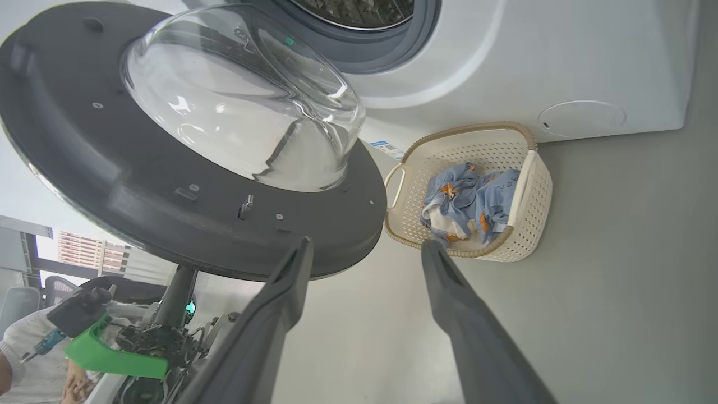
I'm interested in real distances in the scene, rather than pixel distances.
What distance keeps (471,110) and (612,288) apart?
1.034ft

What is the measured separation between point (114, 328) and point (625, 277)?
1.868 ft

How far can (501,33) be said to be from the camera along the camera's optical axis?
29.0 centimetres

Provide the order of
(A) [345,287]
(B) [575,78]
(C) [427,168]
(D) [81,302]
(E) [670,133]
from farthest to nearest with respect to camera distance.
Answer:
1. (A) [345,287]
2. (C) [427,168]
3. (E) [670,133]
4. (B) [575,78]
5. (D) [81,302]

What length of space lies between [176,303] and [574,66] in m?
0.475

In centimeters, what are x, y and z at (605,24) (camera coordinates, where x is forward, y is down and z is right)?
(24.0, -16.1, 22.4)

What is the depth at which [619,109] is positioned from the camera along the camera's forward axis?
0.334 meters

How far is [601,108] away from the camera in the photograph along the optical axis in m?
0.345

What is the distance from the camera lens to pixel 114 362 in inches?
8.44

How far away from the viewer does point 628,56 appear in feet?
0.859

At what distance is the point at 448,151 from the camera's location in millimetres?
565

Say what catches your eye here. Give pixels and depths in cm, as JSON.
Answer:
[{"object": "basket", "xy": [533, 190], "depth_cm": 37.5}]

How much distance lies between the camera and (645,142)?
374 mm

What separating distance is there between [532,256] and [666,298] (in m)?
0.164

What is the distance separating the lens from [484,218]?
1.477 feet

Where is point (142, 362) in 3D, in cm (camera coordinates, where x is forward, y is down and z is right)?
(22.4, 13.5, -18.1)

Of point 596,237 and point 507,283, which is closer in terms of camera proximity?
point 596,237

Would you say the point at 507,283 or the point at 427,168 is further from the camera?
the point at 427,168
